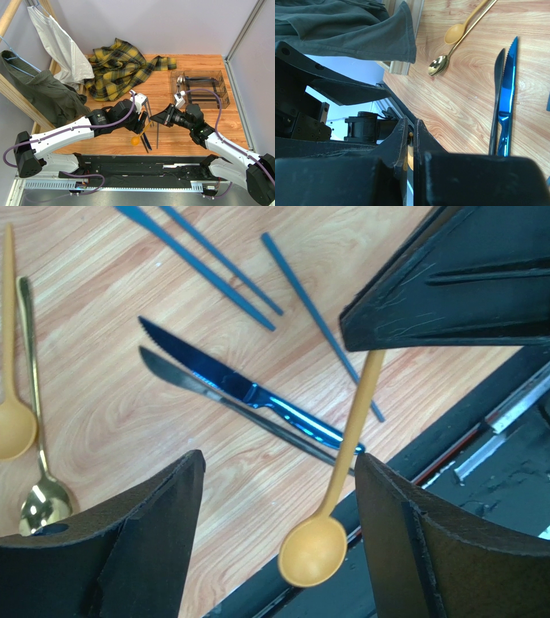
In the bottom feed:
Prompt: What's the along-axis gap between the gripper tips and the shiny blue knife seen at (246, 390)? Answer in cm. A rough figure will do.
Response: 13 cm

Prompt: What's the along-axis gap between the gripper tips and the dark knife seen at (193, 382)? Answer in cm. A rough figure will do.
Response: 13 cm

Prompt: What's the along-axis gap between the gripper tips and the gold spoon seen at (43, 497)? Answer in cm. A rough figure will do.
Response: 5 cm

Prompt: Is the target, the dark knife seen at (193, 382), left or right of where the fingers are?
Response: left

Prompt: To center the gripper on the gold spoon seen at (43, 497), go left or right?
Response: left

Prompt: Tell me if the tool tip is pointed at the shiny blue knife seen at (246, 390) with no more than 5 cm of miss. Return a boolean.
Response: false

